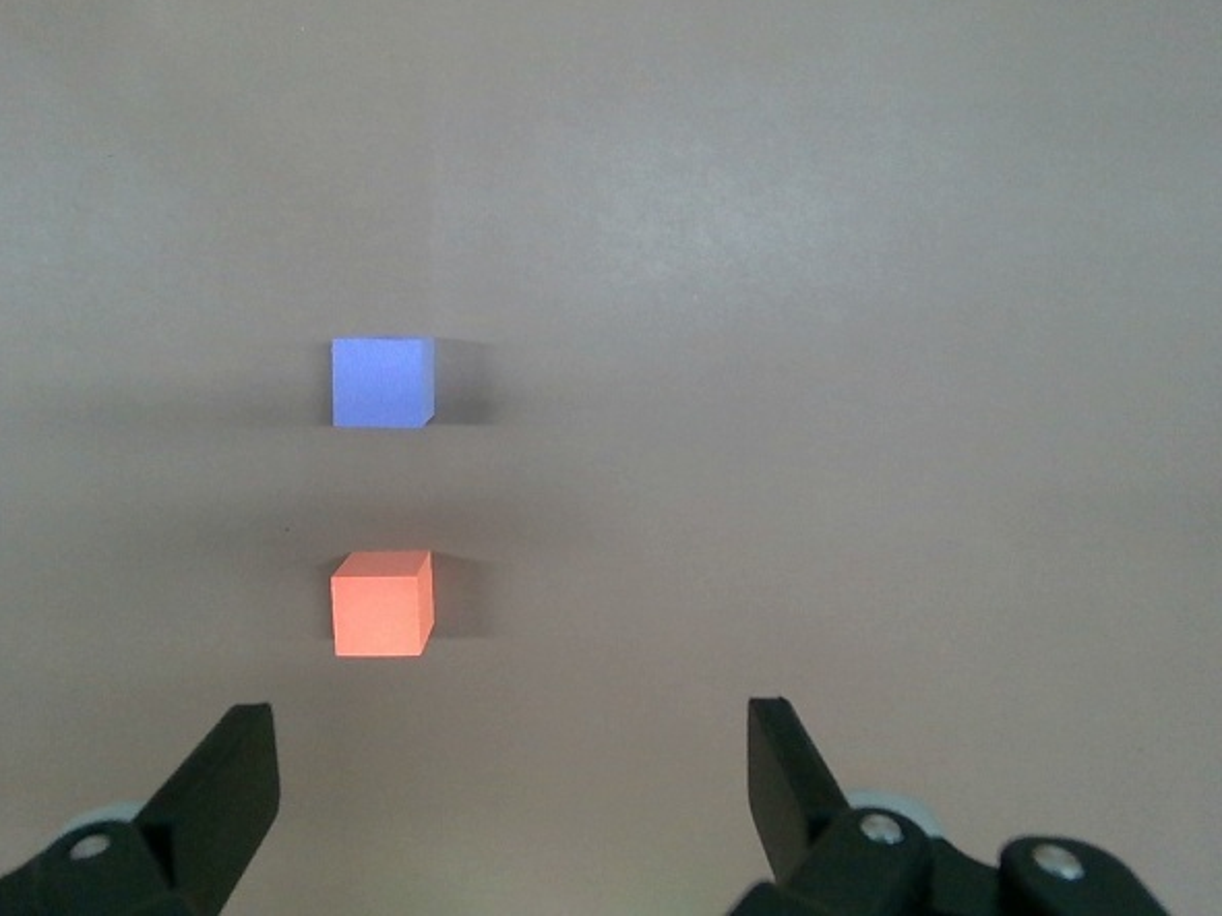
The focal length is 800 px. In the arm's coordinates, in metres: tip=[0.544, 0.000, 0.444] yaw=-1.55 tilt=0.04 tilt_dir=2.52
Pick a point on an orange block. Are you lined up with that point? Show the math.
Orange block: pixel (383, 611)
Where the gripper would land: (558, 415)
Error right in the picture ≈ -0.126 m
Error up in the picture ≈ -0.131 m
Picture right, in the arm's axes = (cos(yaw), sin(yaw)) = (cos(-1.55), sin(-1.55)) = (0.021, -1.000)
Picture up, in the arm's axes = (-sin(yaw), cos(yaw)) = (1.000, 0.021)
Move = error right × picture right + error up × picture up = -0.126 × (0.021, -1.000) + (-0.131) × (1.000, 0.021) = (-0.134, 0.123) m
Target = tip + move = (0.544, 0.000) + (-0.134, 0.123) = (0.410, 0.123) m
Length of the move = √((-0.134)² + 0.123²) = 0.182 m
Lined up (within 0.02 m)? 0.182 ≥ 0.02, so no
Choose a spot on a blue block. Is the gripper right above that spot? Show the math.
Blue block: pixel (383, 377)
Where the gripper would land: (558, 415)
Error right in the picture ≈ -0.116 m
Error up in the picture ≈ 0.036 m
Picture right, in the arm's axes = (cos(yaw), sin(yaw)) = (cos(-1.55), sin(-1.55)) = (0.021, -1.000)
Picture up, in the arm's axes = (-sin(yaw), cos(yaw)) = (1.000, 0.021)
Move = error right × picture right + error up × picture up = -0.116 × (0.021, -1.000) + 0.036 × (1.000, 0.021) = (0.034, 0.117) m
Target = tip + move = (0.544, 0.000) + (0.034, 0.117) = (0.578, 0.117) m
Length of the move = √(0.034² + 0.117²) = 0.122 m
Lined up (within 0.02 m)? 0.122 ≥ 0.02, so no
